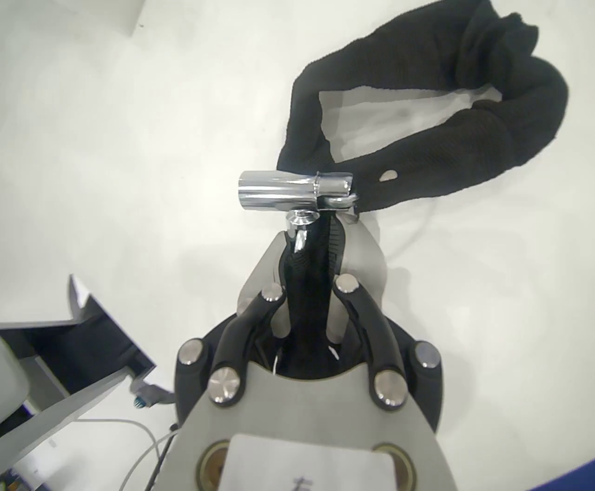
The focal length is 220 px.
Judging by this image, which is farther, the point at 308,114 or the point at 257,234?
the point at 257,234

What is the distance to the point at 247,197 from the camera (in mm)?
105

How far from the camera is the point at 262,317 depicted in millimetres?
76

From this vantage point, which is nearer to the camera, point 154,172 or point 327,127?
point 327,127

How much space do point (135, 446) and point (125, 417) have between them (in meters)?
0.275

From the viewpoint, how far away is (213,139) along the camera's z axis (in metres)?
0.131

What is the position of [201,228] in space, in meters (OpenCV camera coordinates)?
(-0.068, -0.004, 0.147)

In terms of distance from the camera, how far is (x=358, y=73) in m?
0.090

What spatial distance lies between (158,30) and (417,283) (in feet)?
0.700

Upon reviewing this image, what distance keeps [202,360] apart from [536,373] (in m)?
0.174

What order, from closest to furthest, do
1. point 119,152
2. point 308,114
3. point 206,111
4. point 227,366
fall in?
point 227,366 → point 308,114 → point 206,111 → point 119,152

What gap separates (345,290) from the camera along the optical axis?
0.082m

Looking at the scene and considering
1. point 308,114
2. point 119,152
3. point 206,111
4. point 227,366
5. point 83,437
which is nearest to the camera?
point 227,366

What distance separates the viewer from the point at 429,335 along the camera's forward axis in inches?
4.94

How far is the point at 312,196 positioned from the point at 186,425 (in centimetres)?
8.6

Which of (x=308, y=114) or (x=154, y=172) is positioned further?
(x=154, y=172)

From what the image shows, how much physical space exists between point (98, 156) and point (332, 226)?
0.602 ft

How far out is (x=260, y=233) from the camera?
0.449 ft

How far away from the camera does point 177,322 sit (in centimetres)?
17.3

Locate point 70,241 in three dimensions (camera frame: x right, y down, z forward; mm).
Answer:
(-214, 6, 186)

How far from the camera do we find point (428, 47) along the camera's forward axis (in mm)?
82

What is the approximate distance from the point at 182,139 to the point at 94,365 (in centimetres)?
78.7

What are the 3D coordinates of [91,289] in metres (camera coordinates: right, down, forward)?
(-0.200, 0.052, 0.193)
